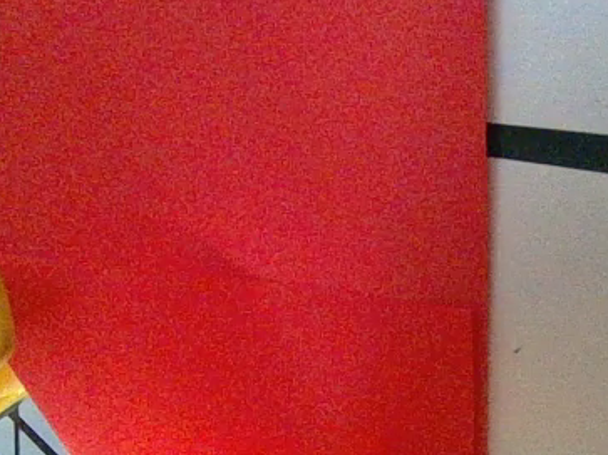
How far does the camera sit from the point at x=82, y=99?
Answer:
12.9 cm
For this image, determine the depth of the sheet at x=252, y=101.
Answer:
10.6 cm
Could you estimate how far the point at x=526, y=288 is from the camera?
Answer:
7.8 cm
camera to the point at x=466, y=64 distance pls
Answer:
8.1 cm
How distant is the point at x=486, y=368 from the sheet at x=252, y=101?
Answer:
5.5 cm
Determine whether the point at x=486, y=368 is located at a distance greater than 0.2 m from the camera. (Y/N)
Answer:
N
